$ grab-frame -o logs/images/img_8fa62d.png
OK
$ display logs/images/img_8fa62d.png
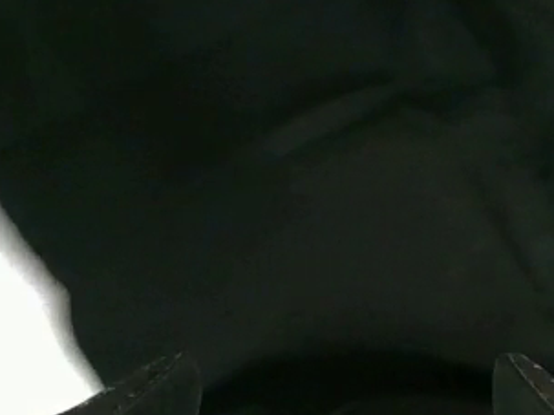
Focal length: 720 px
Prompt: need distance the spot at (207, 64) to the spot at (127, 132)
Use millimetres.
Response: 32

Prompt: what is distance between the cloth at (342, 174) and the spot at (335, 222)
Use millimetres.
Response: 16

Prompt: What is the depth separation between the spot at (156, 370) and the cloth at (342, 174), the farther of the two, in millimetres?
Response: 102

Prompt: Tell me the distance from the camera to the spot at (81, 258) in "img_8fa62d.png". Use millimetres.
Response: 235

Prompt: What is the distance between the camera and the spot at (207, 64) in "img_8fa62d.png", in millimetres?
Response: 227

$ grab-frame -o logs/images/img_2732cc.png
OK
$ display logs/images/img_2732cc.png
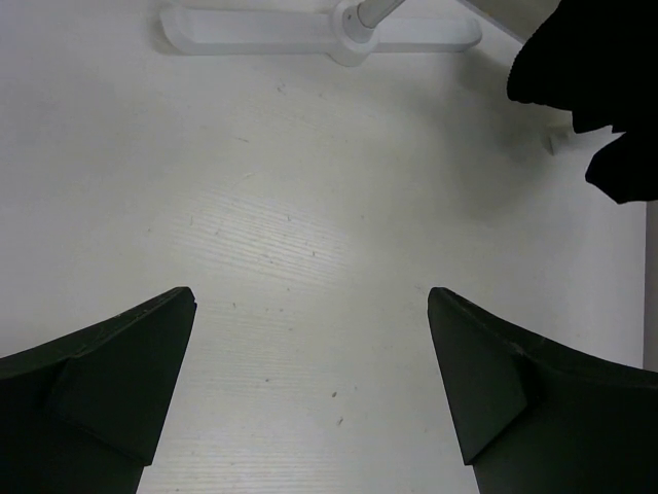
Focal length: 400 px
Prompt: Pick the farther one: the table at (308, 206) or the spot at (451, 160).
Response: spot at (451, 160)

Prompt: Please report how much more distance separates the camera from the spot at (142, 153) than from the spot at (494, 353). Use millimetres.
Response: 227

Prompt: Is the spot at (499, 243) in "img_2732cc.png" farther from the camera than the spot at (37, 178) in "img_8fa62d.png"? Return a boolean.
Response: true

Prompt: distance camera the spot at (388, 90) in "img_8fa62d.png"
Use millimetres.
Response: 231

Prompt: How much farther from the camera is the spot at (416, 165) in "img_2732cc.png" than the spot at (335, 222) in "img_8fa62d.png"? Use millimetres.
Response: 216

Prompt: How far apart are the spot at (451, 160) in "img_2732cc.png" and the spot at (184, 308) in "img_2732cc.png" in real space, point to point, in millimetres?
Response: 411

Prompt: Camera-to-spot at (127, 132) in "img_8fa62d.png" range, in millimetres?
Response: 229

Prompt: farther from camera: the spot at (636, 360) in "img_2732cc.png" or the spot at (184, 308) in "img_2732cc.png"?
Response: spot at (636, 360) in "img_2732cc.png"

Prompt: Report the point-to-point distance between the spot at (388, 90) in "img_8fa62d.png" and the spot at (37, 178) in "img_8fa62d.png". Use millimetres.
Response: 111

